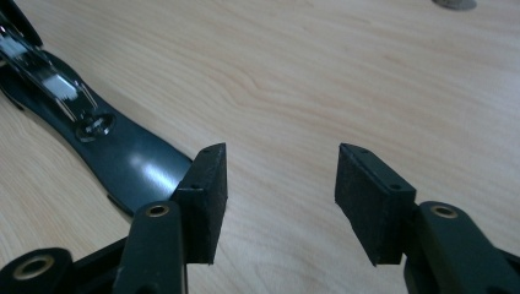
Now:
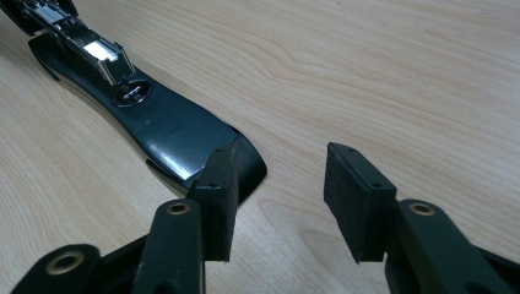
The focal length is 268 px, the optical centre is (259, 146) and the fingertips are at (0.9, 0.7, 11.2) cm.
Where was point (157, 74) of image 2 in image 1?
[123, 102]
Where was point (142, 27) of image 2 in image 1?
[113, 53]
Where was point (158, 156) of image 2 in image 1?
[119, 191]
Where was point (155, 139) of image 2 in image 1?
[116, 174]
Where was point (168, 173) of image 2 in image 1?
[127, 209]
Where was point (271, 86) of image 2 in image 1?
[235, 114]
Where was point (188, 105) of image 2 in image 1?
[150, 139]
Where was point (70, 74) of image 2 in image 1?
[33, 104]
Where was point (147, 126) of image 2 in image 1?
[109, 161]
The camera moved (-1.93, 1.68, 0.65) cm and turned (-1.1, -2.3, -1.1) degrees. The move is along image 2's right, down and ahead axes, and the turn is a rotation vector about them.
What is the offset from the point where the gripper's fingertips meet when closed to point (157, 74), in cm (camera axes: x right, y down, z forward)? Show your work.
Same point in image 1: (123, 102)
Lens distortion: small
Without the rotation = (123, 102) rotated by (1.1, 2.3, 1.1) degrees = (137, 95)
Shift in y = 95 − 74 = 21 px
Pixels from centre = 95 − 146 = -51 px
Depth = (focal length × move down − pixels from centre × move ahead) / shift = (268 × 1.68 − (-51) × 0.65) / 21 = (450.24 − (-33.15)) / 21 = 483.39 / 21 = 23.0 cm
Right of the camera = (x − centre x) × depth / focal length = (157 − 259) × 23.0 / 268 = -8.8 cm
Down from the camera = (y − centre y) × depth / focal length = (74 − 146) × 23.0 / 268 = -6.2 cm
Offset = (right, down, depth) − fingertips = (-8.8, -6.2, 23.0) − (0.9, 0.7, 11.2) = (-9.7, -6.9, 11.8) cm
Between the fingers? no
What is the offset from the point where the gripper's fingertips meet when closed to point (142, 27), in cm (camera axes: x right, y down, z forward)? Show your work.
Same point in image 1: (113, 53)
Lens distortion: small
Without the rotation = (113, 53) rotated by (1.1, 2.3, 1.1) degrees = (128, 47)
Shift in y = 47 − 27 = 20 px
Pixels from centre = 47 − 146 = -99 px
Depth = (focal length × move down − pixels from centre × move ahead) / shift = (268 × 1.68 − (-99) × 0.65) / 20 = (450.24 − (-64.35)) / 20 = 514.59 / 20 = 25.7 cm
Right of the camera ≈ -11.3 cm
Down from the camera ≈ -11.6 cm
Offset = (right, down, depth) − fingertips = (-11.3, -11.6, 25.7) − (0.9, 0.7, 11.2) = (-12.2, -12.3, 14.5) cm
Between the fingers? no
